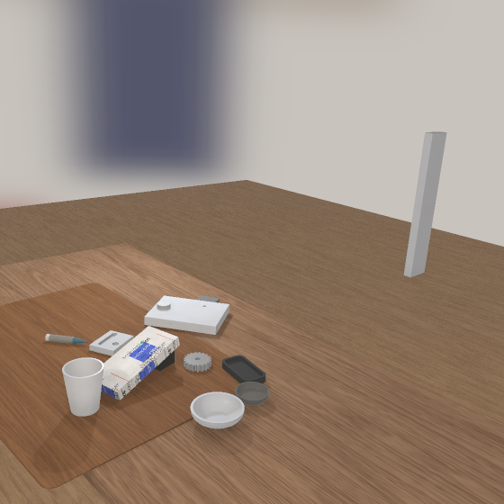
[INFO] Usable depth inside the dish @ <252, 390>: 1.1 cm
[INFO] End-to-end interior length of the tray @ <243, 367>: 8.3 cm
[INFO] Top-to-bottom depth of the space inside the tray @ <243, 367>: 0.8 cm
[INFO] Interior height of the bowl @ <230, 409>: 2.3 cm
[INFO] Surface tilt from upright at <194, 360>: 89 degrees
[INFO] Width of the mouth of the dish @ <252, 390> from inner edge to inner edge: 5.8 cm
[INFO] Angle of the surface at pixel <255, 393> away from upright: 89 degrees
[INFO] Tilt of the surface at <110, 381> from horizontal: 15 degrees
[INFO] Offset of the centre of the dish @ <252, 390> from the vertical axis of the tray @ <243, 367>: 8.5 cm
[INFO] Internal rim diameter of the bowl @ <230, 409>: 8.1 cm
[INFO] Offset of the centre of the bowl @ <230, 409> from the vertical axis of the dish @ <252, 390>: 9.0 cm
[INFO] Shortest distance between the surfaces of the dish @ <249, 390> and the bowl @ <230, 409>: 1.6 cm
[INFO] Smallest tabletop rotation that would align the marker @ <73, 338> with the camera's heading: 84 degrees
